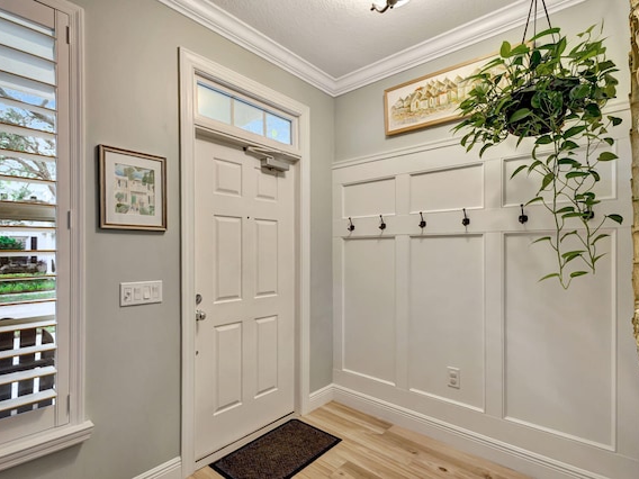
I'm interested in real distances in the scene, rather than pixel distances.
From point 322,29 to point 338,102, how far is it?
0.74 meters

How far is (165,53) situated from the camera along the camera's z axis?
1751 millimetres

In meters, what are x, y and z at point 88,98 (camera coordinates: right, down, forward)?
(-1.04, -0.63, 1.47)

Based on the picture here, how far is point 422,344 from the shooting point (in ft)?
7.57

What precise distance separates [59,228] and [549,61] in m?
2.05

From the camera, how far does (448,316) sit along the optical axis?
2.20m

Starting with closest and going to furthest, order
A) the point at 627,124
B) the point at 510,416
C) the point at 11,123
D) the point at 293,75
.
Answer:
the point at 11,123
the point at 627,124
the point at 510,416
the point at 293,75

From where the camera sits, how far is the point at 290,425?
2376 millimetres

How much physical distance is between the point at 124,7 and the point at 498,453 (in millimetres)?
3108

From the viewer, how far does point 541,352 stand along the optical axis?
1877 mm

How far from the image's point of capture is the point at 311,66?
8.37 ft

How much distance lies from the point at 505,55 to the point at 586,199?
751 mm

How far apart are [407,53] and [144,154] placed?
1877 mm

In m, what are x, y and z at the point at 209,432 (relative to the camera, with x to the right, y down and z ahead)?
(-0.66, 1.16, 2.00)

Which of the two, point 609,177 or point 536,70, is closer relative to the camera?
point 536,70

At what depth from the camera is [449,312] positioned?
2.20 m

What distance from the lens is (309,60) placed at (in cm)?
249

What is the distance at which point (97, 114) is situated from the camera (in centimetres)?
150

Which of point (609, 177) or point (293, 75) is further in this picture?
point (293, 75)

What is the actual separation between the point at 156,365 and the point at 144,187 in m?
0.92

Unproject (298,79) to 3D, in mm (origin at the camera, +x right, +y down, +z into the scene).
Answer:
(-161, -1218, 2543)

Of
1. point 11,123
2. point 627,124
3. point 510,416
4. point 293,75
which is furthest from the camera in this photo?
point 293,75
